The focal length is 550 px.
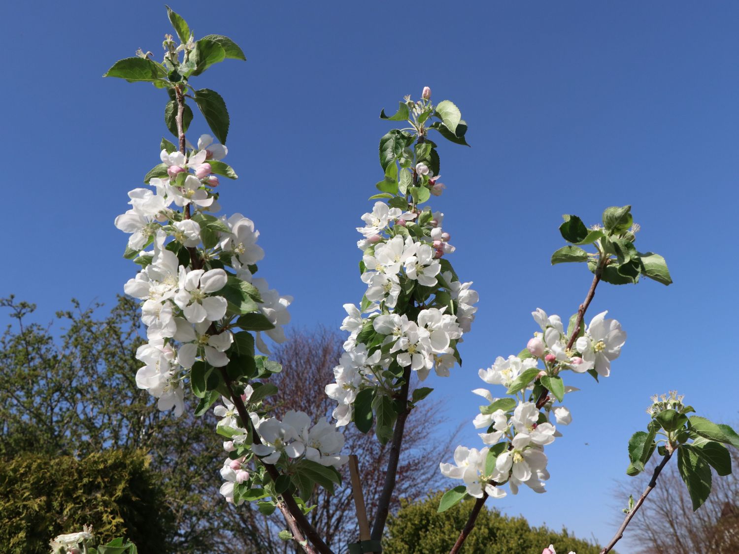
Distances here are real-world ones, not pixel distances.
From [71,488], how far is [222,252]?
5.26m

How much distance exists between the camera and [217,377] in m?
1.06

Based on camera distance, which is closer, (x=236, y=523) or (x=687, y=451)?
(x=687, y=451)

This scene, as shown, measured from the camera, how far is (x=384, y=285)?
1628 millimetres

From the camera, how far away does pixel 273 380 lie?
11516 millimetres

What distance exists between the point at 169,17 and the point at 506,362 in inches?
43.4

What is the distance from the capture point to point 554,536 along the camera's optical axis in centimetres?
607

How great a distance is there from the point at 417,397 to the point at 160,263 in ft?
2.89

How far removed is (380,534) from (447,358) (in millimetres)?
482

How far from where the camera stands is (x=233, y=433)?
1.32 meters

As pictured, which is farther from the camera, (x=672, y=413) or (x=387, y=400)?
(x=387, y=400)

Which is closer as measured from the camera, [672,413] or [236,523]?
[672,413]

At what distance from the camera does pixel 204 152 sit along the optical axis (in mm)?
1166

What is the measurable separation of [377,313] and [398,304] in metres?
0.08

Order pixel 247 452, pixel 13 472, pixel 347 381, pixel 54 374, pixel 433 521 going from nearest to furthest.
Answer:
pixel 247 452
pixel 347 381
pixel 13 472
pixel 433 521
pixel 54 374

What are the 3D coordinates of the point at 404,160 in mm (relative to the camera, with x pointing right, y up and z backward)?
(120, 398, -1889)

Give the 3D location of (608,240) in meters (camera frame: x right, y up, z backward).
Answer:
(0.47, 0.07, -1.10)

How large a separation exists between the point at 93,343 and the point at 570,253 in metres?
10.2

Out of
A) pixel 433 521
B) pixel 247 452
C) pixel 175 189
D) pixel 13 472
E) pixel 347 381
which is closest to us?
pixel 175 189

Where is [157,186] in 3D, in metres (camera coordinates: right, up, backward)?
(-0.43, 0.18, -1.12)

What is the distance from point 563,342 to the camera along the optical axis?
1.16 meters

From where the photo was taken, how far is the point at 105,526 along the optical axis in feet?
16.6

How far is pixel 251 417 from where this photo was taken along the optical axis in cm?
137
